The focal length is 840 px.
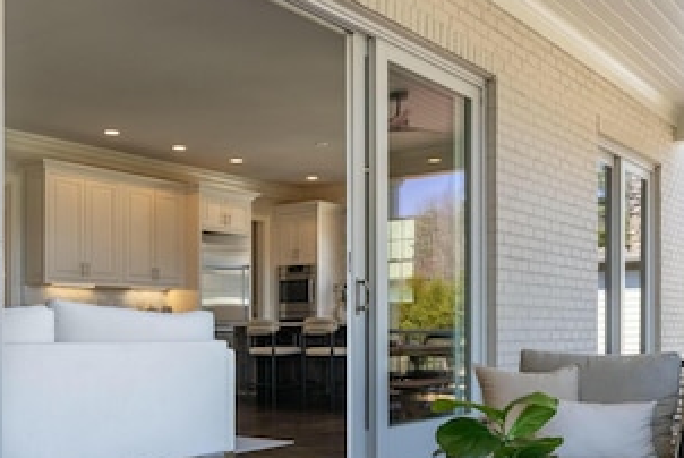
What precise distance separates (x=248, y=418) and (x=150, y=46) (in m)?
3.55

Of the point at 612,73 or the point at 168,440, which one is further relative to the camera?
the point at 612,73

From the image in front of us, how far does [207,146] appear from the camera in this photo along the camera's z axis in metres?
9.39

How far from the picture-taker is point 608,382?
3.24m

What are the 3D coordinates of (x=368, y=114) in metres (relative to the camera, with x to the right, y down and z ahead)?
(0.14, -0.63, 4.78)

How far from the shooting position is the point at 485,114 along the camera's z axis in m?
5.83

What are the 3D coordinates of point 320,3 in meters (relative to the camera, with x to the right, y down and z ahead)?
(-0.11, -1.13, 4.42)

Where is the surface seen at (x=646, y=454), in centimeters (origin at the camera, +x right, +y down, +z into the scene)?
(111, 82, 301)

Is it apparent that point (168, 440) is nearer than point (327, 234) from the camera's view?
Yes

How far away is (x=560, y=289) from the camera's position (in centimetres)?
662

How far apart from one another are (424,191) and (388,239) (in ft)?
1.90

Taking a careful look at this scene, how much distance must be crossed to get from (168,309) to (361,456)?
20.2ft

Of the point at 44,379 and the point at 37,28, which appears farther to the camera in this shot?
the point at 37,28

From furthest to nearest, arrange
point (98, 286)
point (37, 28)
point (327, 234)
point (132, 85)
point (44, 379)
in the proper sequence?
point (327, 234), point (98, 286), point (132, 85), point (37, 28), point (44, 379)

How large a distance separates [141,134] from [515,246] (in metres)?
4.58

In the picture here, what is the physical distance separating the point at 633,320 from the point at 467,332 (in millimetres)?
3552

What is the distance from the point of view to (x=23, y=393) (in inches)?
151

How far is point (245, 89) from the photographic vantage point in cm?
735

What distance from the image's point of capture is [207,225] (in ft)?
34.7

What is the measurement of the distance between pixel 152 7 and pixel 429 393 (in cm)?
303

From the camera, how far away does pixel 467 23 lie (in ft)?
18.1

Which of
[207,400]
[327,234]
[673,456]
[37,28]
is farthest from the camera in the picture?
[327,234]

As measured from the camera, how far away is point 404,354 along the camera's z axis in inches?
197
